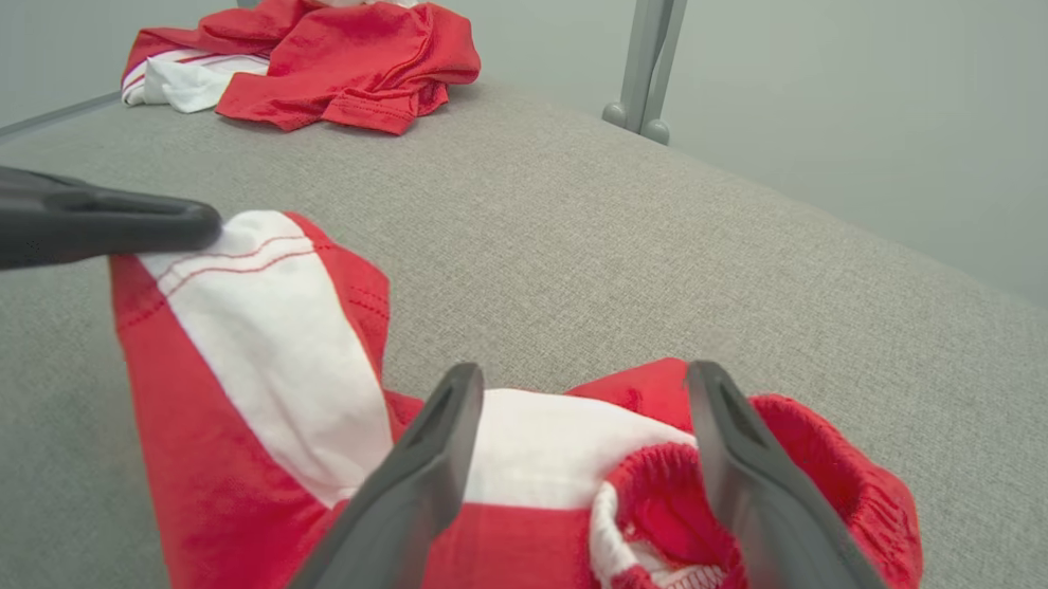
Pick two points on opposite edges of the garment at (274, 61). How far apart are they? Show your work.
Actual size ≈ 27.0 cm
Edges: (130, 54), (478, 73)
Size in the image = √((478 - 130)² + (73 - 54)²) = 349 px
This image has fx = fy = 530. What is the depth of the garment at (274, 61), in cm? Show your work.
Depth = focal length · actual size / size in the image = 530 · 27.0 / 349 = 41.0 cm
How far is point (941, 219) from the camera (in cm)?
58.0
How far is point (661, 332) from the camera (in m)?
0.253
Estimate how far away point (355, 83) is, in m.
0.371
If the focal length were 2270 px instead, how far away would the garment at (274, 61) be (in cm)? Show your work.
Depth = focal length · actual size / size in the image = 2270 · 27.0 / 349 = 175.6 cm
